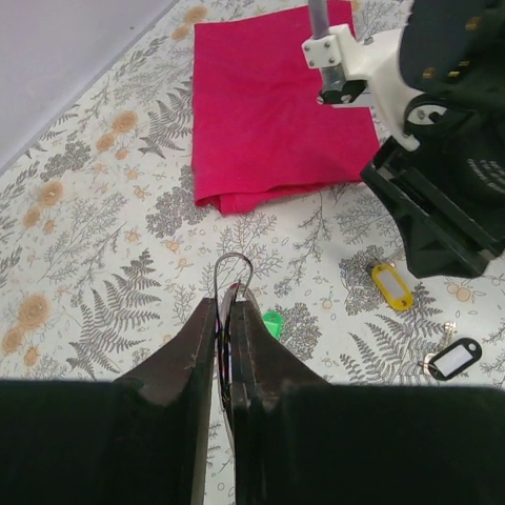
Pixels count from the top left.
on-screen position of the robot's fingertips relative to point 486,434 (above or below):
above
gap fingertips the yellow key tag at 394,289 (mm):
283
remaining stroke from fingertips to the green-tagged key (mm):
131
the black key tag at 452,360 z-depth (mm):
348
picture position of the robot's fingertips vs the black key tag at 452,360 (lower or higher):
higher
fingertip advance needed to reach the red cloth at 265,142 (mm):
320
